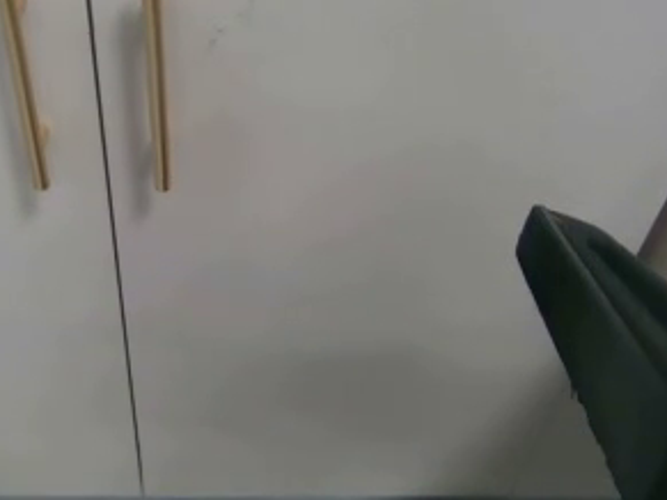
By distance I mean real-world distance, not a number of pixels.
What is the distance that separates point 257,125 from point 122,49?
3.98 inches

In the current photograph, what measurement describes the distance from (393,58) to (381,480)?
52.0 centimetres

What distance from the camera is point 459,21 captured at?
1.531 feet

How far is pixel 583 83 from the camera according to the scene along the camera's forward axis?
1.691 ft

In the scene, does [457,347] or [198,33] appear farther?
[457,347]

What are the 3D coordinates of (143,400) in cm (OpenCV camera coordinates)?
(-17.8, 14.1, 68.1)

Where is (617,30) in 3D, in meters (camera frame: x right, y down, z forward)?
(0.167, -0.132, 0.492)

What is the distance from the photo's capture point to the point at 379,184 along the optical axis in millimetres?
546

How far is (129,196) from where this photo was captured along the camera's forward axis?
51.3 centimetres

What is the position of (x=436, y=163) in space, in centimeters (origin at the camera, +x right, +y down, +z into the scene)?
(6.8, -5.9, 54.2)

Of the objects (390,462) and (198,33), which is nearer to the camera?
(198,33)

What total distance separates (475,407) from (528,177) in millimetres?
284

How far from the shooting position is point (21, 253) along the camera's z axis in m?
0.533

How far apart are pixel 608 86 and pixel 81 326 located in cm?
42.5

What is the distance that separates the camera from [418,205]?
567mm

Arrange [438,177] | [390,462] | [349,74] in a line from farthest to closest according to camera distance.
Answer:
1. [390,462]
2. [438,177]
3. [349,74]

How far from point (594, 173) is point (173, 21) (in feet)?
1.046

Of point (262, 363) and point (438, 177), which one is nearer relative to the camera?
point (438, 177)

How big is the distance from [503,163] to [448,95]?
7.7 cm

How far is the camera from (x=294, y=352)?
66.3cm

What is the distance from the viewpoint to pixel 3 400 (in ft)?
2.133

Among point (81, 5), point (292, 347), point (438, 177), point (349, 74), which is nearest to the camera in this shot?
point (81, 5)

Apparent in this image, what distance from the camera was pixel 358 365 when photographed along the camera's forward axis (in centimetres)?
69.0
